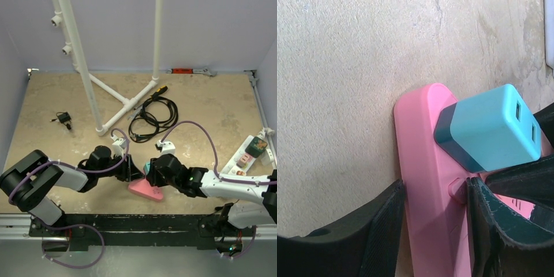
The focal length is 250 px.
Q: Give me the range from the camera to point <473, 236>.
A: about 0.120 m
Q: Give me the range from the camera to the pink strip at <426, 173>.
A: about 0.138 m
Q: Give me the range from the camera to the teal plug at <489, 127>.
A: about 0.112 m
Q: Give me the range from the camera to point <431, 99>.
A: about 0.142 m
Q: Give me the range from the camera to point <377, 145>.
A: about 0.156 m
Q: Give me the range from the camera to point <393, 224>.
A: about 0.114 m
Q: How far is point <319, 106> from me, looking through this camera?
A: about 0.137 m
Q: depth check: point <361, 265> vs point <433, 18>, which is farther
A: point <433, 18>
